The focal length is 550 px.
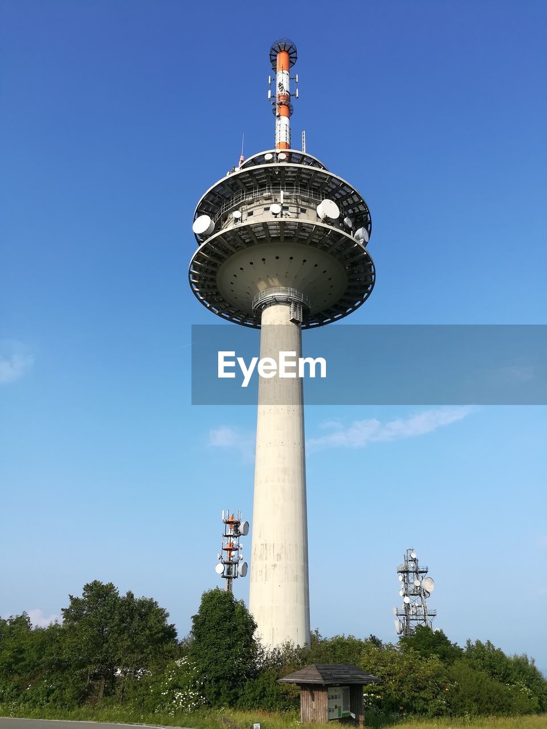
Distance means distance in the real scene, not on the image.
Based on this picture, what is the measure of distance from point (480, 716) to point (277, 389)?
2177 cm

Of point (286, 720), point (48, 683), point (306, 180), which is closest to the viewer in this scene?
point (286, 720)

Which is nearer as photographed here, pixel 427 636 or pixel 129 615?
pixel 129 615

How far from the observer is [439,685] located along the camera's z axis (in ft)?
93.8

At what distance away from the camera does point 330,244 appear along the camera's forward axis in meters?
39.8

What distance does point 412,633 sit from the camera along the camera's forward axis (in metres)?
60.4

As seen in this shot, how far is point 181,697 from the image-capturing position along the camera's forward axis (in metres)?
27.5

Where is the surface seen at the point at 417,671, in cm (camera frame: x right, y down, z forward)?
(744, 1580, 2856)

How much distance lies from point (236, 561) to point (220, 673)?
27.9 m

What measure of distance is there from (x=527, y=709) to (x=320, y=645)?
11.8 m

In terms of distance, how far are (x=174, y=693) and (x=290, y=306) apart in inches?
995

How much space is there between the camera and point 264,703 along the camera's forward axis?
26.5 metres

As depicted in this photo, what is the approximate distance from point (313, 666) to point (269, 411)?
59.2ft

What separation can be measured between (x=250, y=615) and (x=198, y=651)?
3604mm

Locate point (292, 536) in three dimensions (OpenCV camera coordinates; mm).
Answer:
(1163, 10826, 34844)

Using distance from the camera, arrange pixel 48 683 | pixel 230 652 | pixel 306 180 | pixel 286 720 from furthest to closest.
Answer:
pixel 306 180, pixel 48 683, pixel 230 652, pixel 286 720

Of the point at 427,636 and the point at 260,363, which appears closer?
the point at 260,363

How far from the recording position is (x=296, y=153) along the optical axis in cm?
4150

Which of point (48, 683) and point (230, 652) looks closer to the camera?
point (230, 652)

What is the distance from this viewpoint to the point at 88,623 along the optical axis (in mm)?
35750

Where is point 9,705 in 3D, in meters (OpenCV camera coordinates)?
(-15.87, 20.53, 33.41)

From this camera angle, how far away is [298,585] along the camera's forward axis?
1336 inches

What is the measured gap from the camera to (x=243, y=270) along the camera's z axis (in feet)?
137
